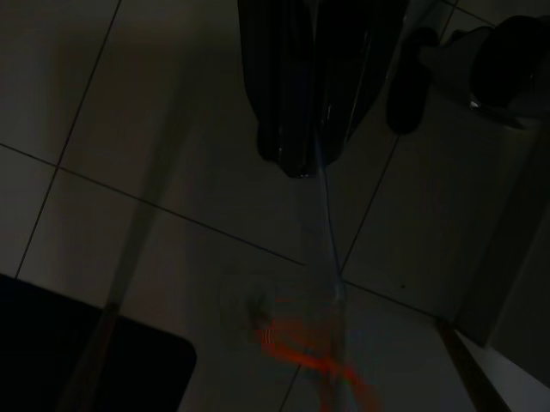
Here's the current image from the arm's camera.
What distance is point (449,27) from the camera at?

~58.4 centimetres

How much distance separates the camera from point (200,241)?

~66.7 centimetres

Can you tell how far point (180,215) is from the camera?

~66.2 centimetres

